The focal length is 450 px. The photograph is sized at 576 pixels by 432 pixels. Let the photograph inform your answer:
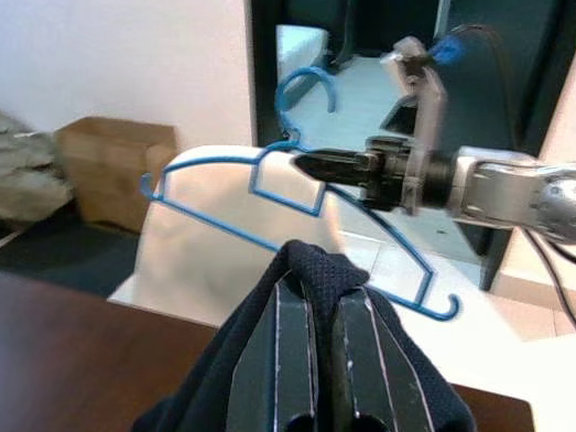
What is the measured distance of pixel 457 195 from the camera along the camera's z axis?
34.7 cm

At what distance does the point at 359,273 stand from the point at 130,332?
417mm

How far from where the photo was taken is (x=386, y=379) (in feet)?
0.234

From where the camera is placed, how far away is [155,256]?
68.0 centimetres

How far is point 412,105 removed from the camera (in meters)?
0.382

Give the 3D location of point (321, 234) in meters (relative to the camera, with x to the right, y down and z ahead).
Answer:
(0.039, 0.022, 0.544)

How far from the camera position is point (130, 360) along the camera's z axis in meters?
0.427

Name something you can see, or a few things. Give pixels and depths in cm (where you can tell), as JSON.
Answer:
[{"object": "hanger", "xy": [215, 160]}, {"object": "cloth", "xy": [307, 263], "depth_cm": 9.5}]

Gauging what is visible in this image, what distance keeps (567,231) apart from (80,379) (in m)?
0.425

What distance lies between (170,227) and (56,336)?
24.0 centimetres

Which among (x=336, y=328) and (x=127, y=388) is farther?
(x=127, y=388)

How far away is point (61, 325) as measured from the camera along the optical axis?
0.468m

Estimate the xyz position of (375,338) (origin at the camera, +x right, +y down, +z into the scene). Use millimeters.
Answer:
(15, 22, 79)

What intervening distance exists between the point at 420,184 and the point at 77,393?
35.1 cm

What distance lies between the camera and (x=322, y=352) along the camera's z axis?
8.2cm

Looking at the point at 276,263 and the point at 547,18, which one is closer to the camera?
the point at 276,263

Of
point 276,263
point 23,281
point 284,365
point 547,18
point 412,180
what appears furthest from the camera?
point 547,18

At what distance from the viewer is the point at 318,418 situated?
2.92 inches
